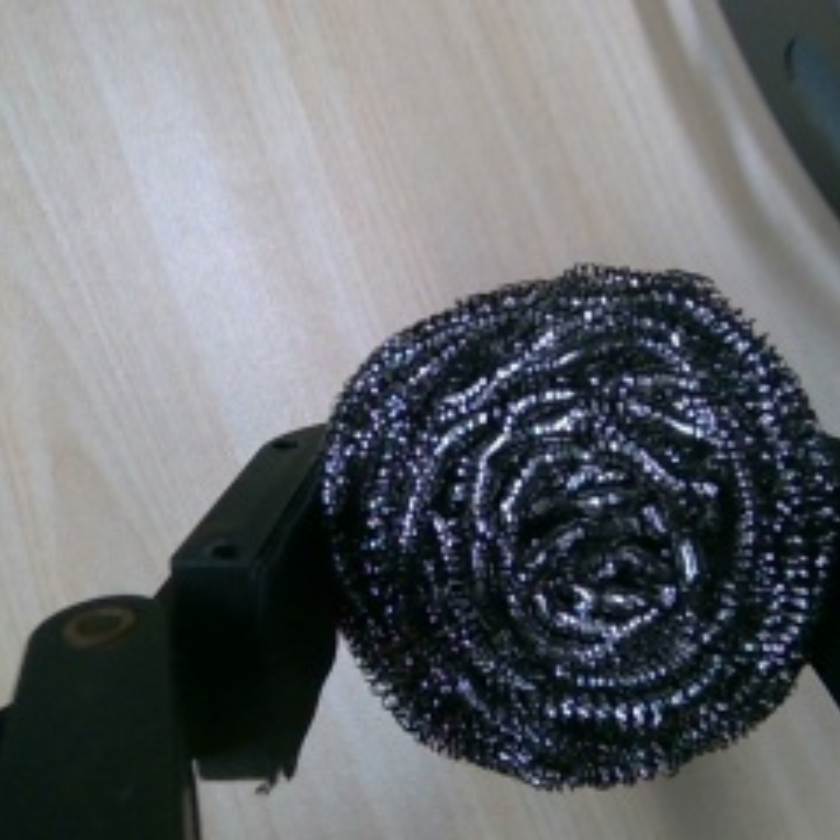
- Would turning the camera left swing it away from or toward the round steel-wool scourer?
= away from
- Pushing the round steel-wool scourer from its right side in the image, would it travel toward the middle or the edge of the photo?
= the middle
